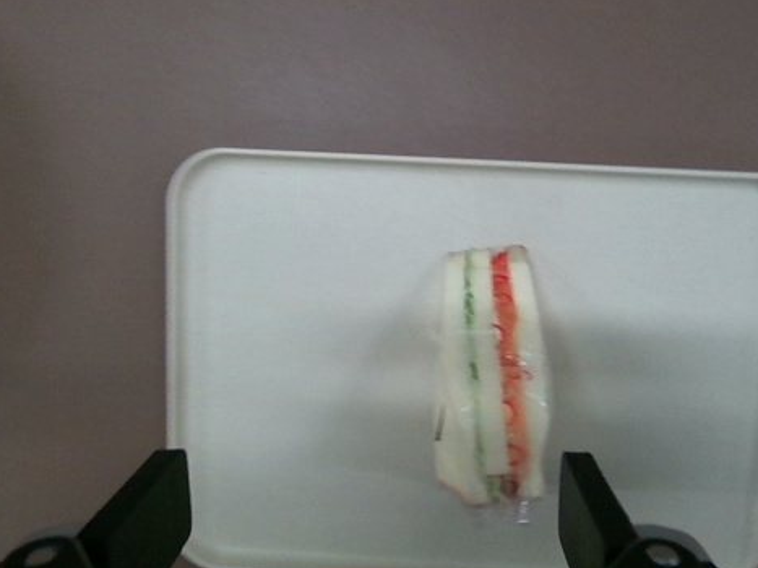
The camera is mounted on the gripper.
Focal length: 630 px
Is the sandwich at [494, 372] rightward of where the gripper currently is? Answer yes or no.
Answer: Yes
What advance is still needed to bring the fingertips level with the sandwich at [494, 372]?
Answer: 15.4 cm
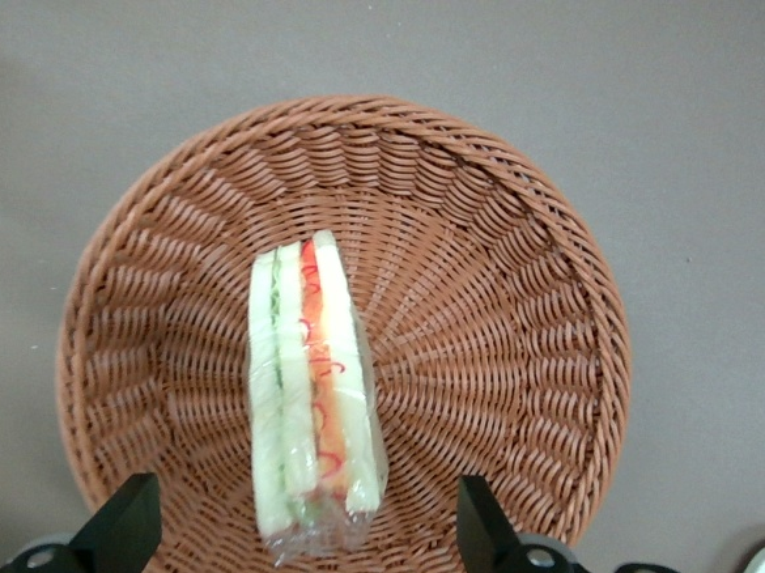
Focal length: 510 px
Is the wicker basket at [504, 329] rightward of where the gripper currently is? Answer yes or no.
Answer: Yes
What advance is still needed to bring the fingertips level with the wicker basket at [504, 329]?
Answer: 13.6 cm
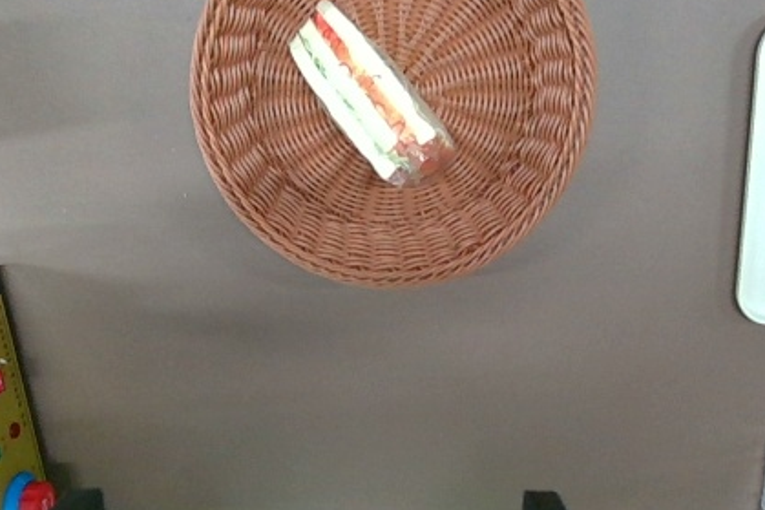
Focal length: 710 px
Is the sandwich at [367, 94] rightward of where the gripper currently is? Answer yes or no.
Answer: Yes
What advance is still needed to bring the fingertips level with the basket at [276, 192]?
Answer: 41.7 cm
